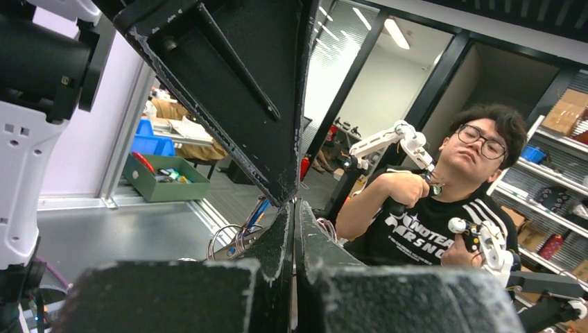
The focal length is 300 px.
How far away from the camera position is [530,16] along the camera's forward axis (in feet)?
9.08

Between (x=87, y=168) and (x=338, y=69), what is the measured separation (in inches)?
159.53

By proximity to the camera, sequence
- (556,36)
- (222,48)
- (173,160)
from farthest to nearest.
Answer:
(556,36) > (173,160) > (222,48)

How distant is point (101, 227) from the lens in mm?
657

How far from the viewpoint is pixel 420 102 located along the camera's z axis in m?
3.65

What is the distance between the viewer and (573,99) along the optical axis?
2.69 m

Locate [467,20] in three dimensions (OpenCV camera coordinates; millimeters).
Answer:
(1842, -1608, 3247)

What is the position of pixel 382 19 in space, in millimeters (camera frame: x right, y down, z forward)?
(1127, -2000, 4016)

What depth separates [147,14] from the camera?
0.292 feet

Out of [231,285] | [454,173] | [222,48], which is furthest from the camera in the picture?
[454,173]

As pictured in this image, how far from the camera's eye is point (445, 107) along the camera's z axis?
370.6 centimetres

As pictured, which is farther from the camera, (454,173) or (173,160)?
(173,160)

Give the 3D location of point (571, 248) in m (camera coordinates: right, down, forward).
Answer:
(2.588, 0.767, 2.813)

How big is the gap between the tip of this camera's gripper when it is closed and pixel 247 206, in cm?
291.4

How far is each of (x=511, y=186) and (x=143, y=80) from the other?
3599 millimetres

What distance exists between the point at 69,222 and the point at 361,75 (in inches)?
162.52

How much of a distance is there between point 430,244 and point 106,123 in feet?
3.02

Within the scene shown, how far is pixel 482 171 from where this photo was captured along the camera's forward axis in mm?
807

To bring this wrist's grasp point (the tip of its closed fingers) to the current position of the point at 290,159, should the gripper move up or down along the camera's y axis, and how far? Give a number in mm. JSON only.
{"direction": "up", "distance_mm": 22}

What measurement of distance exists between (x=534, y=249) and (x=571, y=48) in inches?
77.12

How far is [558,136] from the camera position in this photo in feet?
9.19

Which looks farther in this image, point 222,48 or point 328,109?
point 328,109

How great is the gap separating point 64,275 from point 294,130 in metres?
0.60

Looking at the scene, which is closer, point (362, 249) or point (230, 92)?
point (230, 92)

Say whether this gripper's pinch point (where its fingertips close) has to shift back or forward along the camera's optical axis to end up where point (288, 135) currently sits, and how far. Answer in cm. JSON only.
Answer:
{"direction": "back", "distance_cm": 2.4}

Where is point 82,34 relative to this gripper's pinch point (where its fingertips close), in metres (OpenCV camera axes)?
(-0.207, -0.147, 0.137)

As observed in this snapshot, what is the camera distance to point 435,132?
3.84 meters
